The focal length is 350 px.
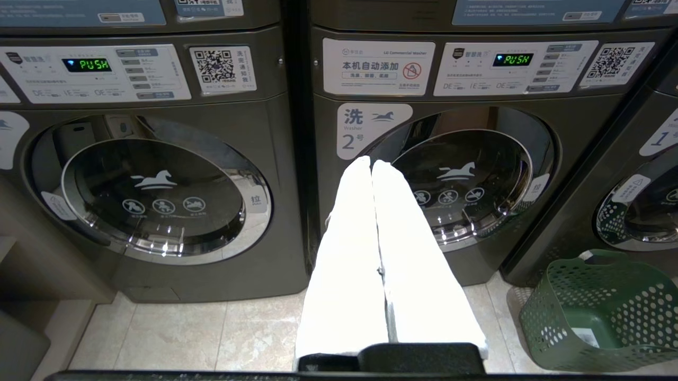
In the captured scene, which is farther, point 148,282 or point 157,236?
point 148,282

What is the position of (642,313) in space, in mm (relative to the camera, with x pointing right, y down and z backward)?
(965, 381, -1118)

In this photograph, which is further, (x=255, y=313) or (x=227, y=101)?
(x=255, y=313)

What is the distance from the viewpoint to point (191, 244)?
100.9 cm

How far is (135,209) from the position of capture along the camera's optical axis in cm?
89.1

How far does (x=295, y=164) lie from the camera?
0.87 metres

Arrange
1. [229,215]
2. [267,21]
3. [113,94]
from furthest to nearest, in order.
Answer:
[229,215]
[113,94]
[267,21]

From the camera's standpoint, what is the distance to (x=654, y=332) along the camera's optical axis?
3.526 feet

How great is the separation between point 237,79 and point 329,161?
0.27 metres

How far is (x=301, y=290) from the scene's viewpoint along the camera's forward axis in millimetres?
1300

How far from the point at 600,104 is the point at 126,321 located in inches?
62.51

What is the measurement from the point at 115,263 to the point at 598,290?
5.244 ft

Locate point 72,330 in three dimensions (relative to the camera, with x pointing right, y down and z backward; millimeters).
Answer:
(-954, 486, -1240)

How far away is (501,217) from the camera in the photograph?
102.0 cm

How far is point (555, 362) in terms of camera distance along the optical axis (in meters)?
1.10

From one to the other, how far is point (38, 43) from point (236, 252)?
0.66m

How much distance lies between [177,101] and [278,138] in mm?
210

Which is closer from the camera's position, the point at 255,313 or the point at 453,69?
the point at 453,69

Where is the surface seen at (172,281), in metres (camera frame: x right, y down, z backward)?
(-0.555, 0.287, -1.162)

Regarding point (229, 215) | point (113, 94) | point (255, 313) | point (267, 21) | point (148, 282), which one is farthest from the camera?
point (255, 313)

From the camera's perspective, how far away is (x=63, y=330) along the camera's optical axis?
4.084 ft

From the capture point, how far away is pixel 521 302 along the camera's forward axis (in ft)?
4.34

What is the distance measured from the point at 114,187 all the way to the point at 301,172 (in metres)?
0.45
